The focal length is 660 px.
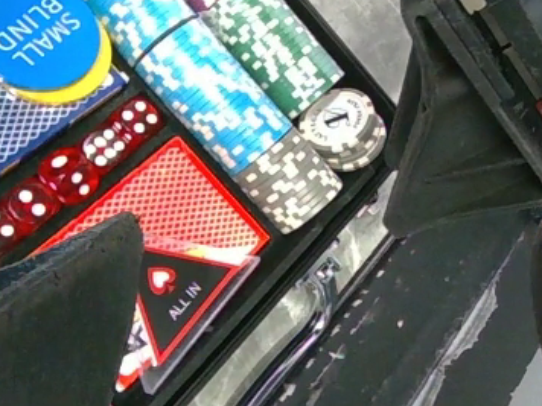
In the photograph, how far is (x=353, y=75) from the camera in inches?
13.69

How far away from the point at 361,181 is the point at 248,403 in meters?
0.118

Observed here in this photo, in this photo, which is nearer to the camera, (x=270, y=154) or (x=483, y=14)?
(x=483, y=14)

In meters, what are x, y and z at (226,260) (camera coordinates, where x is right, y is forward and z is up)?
(-0.019, 0.299, -0.025)

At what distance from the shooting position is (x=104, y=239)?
13.2cm

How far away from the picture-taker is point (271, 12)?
32.0 centimetres

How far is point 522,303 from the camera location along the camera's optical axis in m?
0.400

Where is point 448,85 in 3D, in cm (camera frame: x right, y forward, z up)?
(6.5, 23.2, 4.3)

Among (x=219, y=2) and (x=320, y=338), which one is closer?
(x=219, y=2)

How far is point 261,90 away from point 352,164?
5.9 cm

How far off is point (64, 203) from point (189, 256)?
0.183ft

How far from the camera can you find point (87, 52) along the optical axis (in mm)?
290

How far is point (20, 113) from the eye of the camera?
0.930ft

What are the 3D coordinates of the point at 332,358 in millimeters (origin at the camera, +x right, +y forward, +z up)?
(33, 349, -81)

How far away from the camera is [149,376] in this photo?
0.912 ft

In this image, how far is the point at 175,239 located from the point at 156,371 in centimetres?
5.5

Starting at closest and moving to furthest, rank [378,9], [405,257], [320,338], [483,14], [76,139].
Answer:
[483,14]
[76,139]
[320,338]
[405,257]
[378,9]

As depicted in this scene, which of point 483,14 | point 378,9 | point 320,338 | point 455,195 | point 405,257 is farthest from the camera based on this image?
point 378,9

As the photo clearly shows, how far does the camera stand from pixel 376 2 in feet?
1.343

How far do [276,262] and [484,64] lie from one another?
134mm

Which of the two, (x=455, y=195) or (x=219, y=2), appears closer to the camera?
(x=455, y=195)

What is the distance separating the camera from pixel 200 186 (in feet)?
1.012
